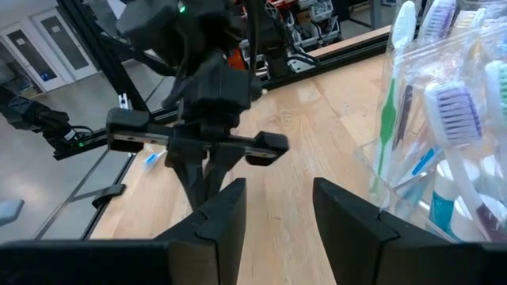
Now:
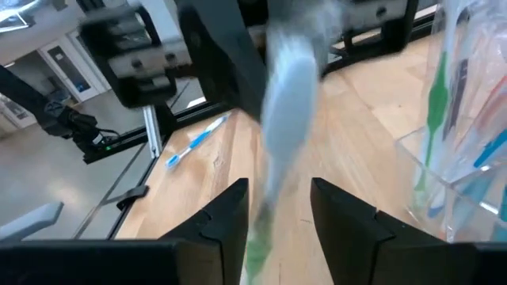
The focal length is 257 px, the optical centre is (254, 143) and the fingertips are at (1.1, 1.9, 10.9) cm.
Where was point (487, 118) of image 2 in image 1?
[424, 135]
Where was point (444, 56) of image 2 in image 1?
[393, 82]
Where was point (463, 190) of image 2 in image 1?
[404, 193]
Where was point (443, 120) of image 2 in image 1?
[392, 134]
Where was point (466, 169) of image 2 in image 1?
[407, 176]
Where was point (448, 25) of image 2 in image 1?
[396, 55]
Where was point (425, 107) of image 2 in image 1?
[379, 122]
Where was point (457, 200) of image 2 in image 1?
[398, 203]
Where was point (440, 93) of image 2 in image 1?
[390, 112]
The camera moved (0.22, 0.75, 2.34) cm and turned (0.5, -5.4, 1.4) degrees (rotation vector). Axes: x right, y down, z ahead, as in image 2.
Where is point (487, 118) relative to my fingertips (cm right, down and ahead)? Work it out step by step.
Same point in image 1: (424, 135)
Lens distortion: small
Corrected for the turn = (424, 135) rotated by (-0.5, 5.4, -1.4) degrees = (461, 132)
Shift in x = 461 - 487 = -26 px
Pixels from centre = 461 - 254 = 207 px
Depth = (focal length * move right - pixels from centre * move ahead) / shift = (257 * 0.22 - 207 * 2.34) / (-26) = (56.54 - 484.38) / (-26) = -427.84 / (-26) = 16.5 cm
Right of the camera: about 15.2 cm
Down from the camera: about -1.7 cm
From the fingertips = (right, down, depth) - fingertips = (15.2, -1.7, 16.5) - (1.1, 1.9, 10.9) = (14.1, -3.6, 5.6) cm
Between the fingers? no
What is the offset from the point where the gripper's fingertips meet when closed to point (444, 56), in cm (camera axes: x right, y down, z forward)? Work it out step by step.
Same point in image 1: (393, 82)
Lens distortion: small
Corrected for the turn = (393, 82) rotated by (-0.5, 5.4, -1.4) degrees = (424, 77)
Shift in y = 77 - 56 = 21 px
Pixels from centre = 77 - 143 = -66 px
Depth = (focal length * move down - pixels from centre * move ahead) / shift = (257 * 0.75 - (-66) * 2.34) / 21 = (192.75 - (-154.44)) / 21 = 347.19 / 21 = 16.5 cm
Right of the camera: about 12.4 cm
Down from the camera: about -5.7 cm
From the fingertips = (right, down, depth) - fingertips = (12.4, -5.7, 16.5) - (1.1, 1.9, 10.9) = (11.3, -7.6, 5.6) cm
Between the fingers? no
